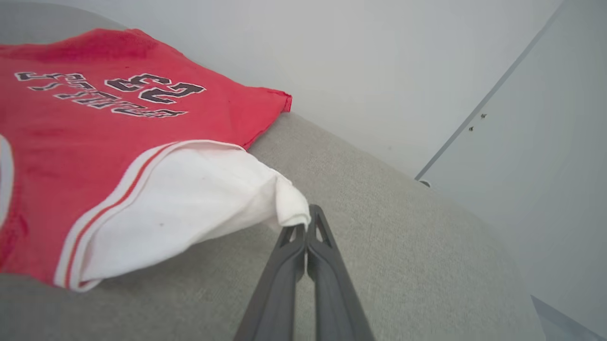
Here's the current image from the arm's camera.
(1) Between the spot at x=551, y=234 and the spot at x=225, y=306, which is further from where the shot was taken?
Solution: the spot at x=551, y=234
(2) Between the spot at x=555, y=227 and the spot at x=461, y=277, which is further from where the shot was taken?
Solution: the spot at x=555, y=227
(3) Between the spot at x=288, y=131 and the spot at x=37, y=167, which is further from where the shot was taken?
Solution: the spot at x=288, y=131
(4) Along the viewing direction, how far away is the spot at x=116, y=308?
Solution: 145 mm
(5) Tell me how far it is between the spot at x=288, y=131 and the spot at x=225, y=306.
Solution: 256 mm
